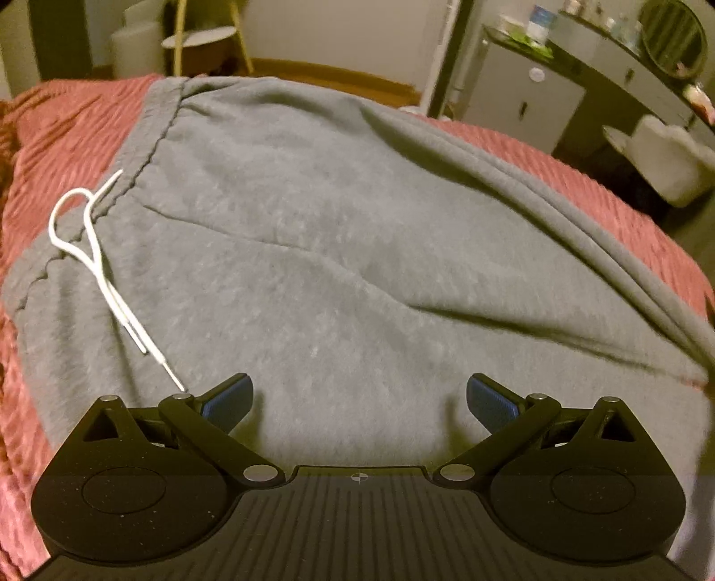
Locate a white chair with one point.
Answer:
(670,157)

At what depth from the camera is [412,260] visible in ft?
0.681

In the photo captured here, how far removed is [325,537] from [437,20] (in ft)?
5.866

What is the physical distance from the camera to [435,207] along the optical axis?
27.7 cm

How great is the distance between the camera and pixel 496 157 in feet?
0.989

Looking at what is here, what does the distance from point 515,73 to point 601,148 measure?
0.495 meters

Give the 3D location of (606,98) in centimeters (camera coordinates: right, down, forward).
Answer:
(96.6, -77.0, 86.7)

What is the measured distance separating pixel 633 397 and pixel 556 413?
225 millimetres

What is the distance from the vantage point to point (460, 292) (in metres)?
0.204

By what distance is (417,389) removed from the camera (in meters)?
0.186

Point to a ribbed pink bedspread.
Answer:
(66, 130)

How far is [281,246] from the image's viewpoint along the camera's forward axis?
21.1 centimetres

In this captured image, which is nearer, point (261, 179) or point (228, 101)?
point (261, 179)

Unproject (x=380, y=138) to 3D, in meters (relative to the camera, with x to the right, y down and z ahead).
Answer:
(0.021, -0.158, 0.311)

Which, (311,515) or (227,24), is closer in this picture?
(311,515)

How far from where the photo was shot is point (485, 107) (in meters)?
1.110

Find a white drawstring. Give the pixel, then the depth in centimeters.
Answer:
(95, 259), 17.6 centimeters

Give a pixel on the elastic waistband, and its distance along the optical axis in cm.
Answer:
(147, 134), 26.7 cm

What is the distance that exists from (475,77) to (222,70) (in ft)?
4.810

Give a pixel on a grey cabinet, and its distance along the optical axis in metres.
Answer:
(523,101), 1.027 metres

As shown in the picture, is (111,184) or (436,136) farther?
(436,136)

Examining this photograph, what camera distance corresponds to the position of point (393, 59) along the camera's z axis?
1413 mm
